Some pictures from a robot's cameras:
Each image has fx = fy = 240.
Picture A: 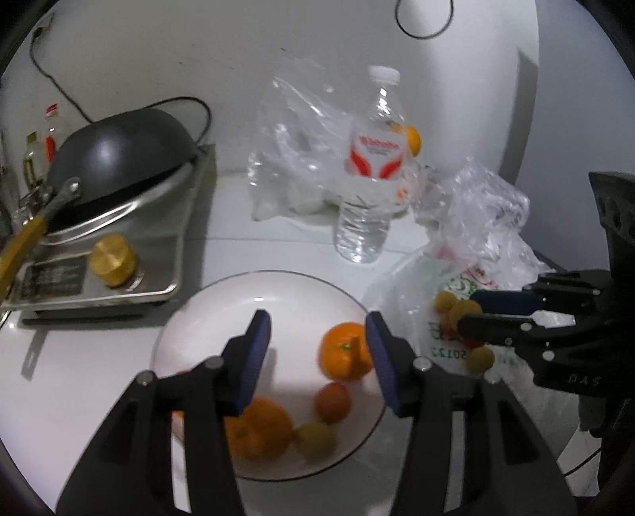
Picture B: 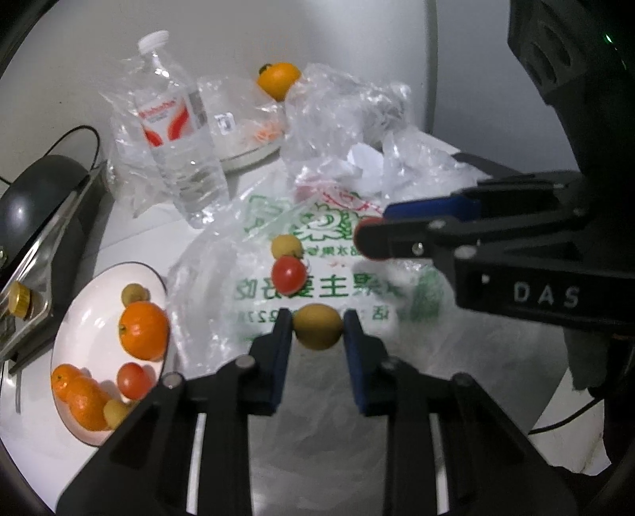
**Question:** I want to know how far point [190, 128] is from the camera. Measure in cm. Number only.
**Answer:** 18.1

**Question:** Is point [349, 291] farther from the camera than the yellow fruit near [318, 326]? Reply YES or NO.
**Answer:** YES.

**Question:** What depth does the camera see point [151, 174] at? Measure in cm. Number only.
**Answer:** 26.5

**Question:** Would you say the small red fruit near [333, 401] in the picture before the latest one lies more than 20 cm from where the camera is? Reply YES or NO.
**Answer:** NO.

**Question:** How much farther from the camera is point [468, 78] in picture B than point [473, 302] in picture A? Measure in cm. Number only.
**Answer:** 19.9

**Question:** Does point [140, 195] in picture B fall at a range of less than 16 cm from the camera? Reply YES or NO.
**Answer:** NO.

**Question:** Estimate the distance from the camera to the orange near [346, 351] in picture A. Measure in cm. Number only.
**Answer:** 15.2

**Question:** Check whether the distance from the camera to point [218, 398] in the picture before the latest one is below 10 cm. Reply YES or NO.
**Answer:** YES.

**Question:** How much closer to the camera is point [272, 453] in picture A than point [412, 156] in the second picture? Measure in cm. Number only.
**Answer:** 13.3

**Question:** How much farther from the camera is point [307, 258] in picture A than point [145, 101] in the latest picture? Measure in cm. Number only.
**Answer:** 15.5

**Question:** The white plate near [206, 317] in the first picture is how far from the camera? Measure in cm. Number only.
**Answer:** 19.3

